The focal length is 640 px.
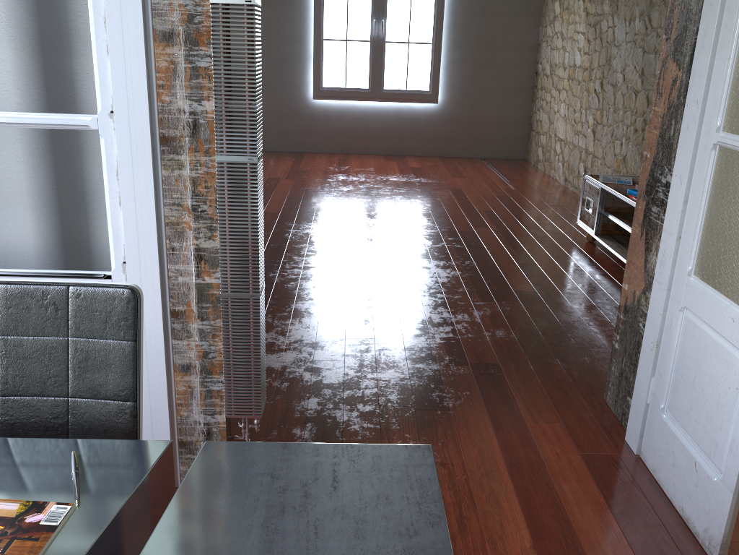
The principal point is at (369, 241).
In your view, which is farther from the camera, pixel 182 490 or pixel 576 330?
pixel 576 330

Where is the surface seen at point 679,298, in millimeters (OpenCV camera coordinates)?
(1005, 182, 2071)

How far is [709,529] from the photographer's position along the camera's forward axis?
6.12 feet

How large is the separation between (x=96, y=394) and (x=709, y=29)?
1939 mm

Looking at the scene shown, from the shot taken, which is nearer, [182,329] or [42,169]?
[182,329]

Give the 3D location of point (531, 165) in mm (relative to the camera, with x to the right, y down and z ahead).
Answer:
(2018, -944, 7960)

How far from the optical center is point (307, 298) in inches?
142

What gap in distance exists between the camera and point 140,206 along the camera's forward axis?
5.84ft

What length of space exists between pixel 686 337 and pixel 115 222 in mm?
1784

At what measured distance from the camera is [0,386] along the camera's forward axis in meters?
1.29

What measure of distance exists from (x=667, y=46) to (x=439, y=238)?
2744 millimetres

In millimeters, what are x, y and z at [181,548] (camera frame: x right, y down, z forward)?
(-284, 463, 965)

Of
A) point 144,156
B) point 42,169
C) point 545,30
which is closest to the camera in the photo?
point 144,156

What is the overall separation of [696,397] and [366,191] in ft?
14.9

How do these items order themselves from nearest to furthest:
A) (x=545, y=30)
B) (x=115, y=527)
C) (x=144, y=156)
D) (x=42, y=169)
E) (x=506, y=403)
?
(x=115, y=527), (x=144, y=156), (x=42, y=169), (x=506, y=403), (x=545, y=30)

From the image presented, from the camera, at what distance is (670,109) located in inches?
86.5

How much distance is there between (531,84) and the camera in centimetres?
814

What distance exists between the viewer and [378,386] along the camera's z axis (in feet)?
8.95

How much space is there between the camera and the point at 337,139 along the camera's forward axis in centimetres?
829

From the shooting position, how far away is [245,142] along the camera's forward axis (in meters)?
1.70

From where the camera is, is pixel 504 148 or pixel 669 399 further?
pixel 504 148

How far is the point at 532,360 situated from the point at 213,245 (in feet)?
5.85

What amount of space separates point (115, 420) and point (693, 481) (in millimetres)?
1692
